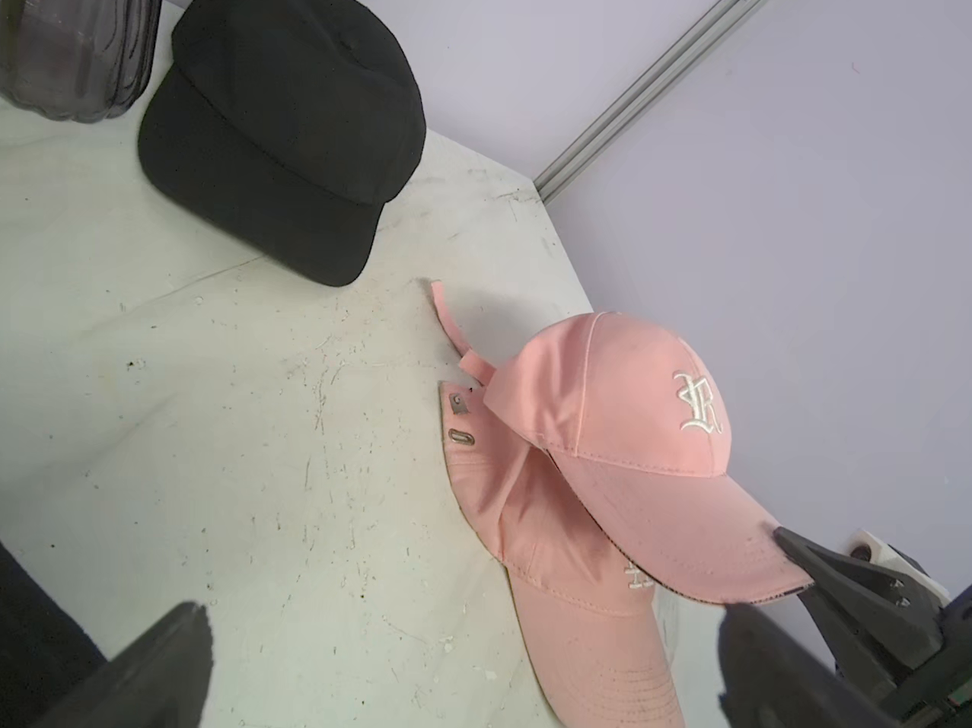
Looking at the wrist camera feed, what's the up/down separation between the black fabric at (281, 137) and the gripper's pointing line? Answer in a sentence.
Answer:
Offset is 1.7 inches up.
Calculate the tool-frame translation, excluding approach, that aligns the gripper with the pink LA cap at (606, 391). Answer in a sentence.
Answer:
Shift 3.7 inches to the right and 4.0 inches down.
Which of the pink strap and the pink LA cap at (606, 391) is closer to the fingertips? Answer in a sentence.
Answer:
The pink LA cap is nearer.
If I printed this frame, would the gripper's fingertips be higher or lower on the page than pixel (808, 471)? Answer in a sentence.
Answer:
The gripper's fingertips are lower in the frame.
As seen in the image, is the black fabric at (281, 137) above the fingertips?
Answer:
Yes.
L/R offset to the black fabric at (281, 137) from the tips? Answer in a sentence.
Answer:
I'd say 5.5 inches to the left.
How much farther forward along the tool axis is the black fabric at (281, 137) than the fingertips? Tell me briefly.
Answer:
Still 13.2 inches.
